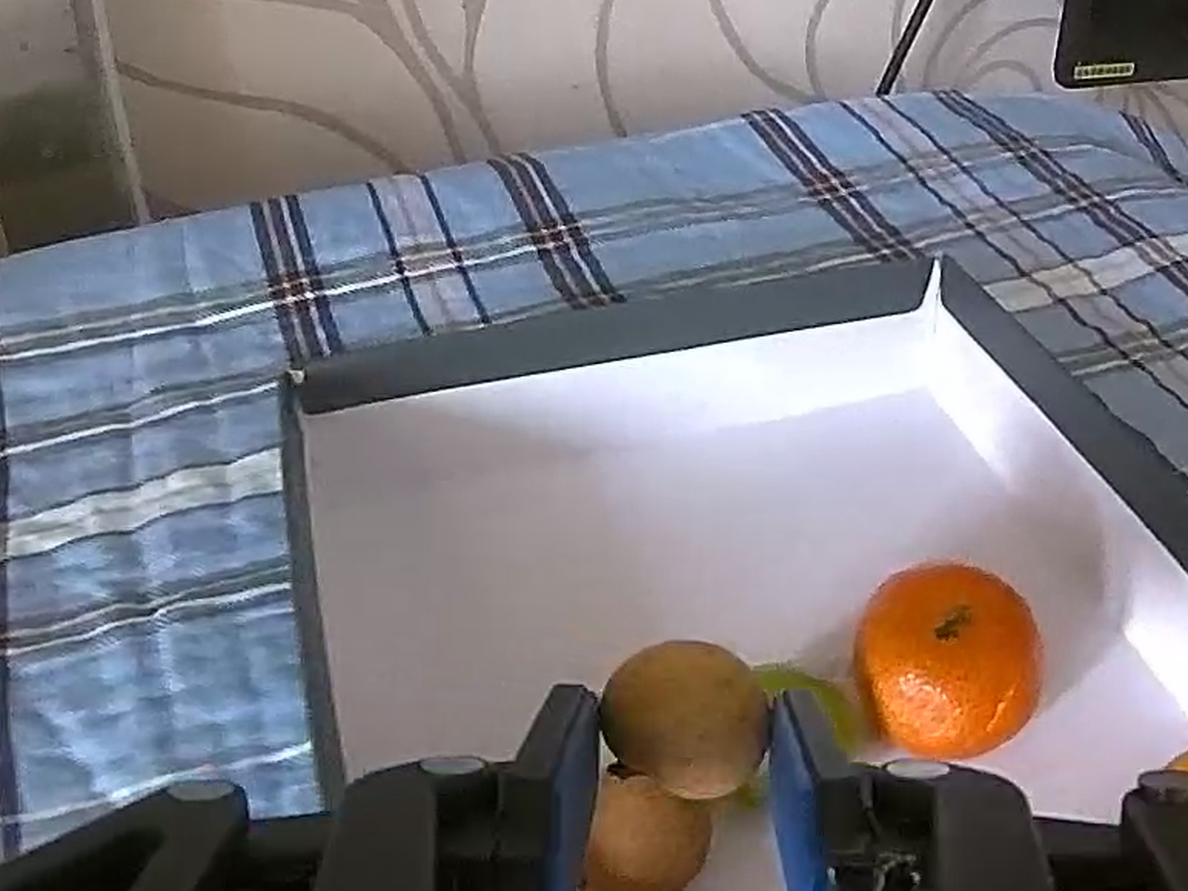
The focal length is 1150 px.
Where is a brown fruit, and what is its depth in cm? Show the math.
Pixel: (684, 707)
Opposite edges: (684, 641), (684, 796)
Apparent size = 796 − 641 = 155 px
Real size ≈ 2.0 cm
Distance from the camera = focal length × real size / apparent size = 1150 × 2.0 / 155 = 14.8 cm
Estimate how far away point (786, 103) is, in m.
0.583
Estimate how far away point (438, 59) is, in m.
0.497
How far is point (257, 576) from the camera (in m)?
0.256
